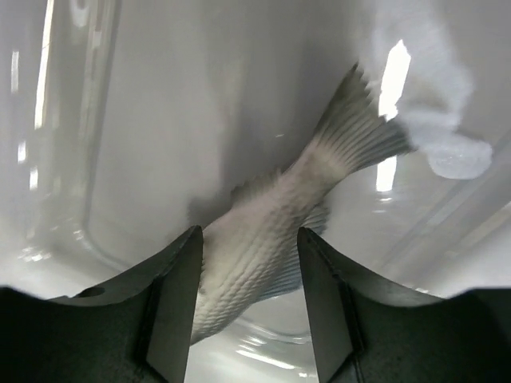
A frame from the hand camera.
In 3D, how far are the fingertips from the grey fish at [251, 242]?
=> 0.7 centimeters
